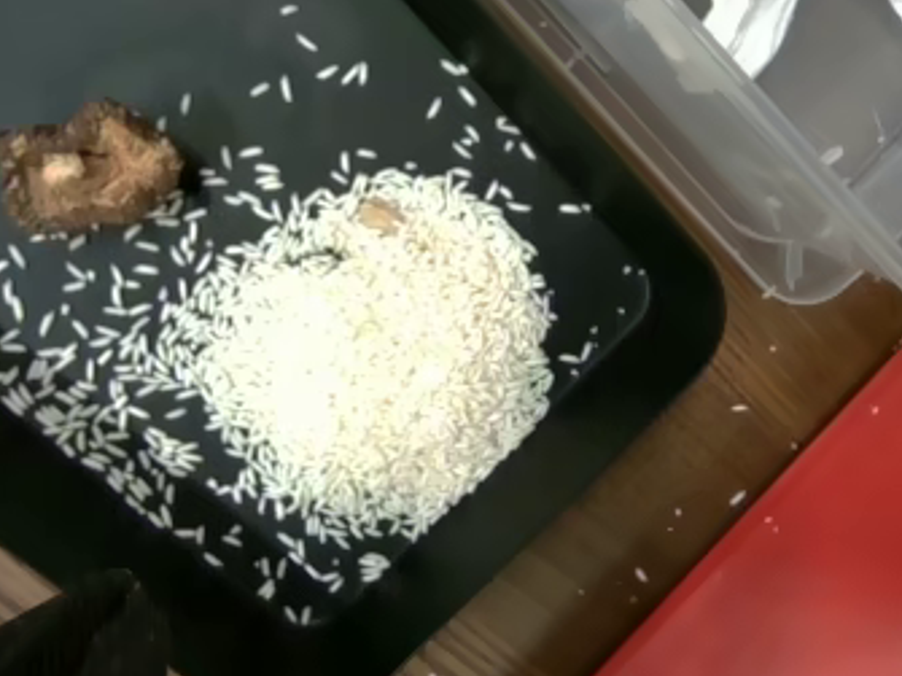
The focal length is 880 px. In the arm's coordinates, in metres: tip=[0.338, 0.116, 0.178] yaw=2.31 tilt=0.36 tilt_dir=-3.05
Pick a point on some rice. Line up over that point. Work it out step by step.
Rice: at (378, 348)
Spot straight below the gripper: (444, 318)
Offset right in the image ≈ -0.022 m
Offset up in the image ≈ -0.009 m
Image right, in the arm's axes = (cos(yaw), sin(yaw)) = (cos(2.31), sin(2.31)) = (-0.674, 0.739)
Image up, in the arm's axes = (-sin(yaw), cos(yaw)) = (-0.739, -0.674)
Move = offset right · image right + offset up · image up = -0.022 · (-0.674, 0.739) + (-0.009) · (-0.739, -0.674) = (0.021, -0.010) m
New position = tip + move = (0.338, 0.116) + (0.021, -0.010) = (0.359, 0.106) m
Length of the move = √(0.021² + (-0.010)²) = 0.023 m
Lined up already (within 0.02 m)? 0.023 ≥ 0.02, so no
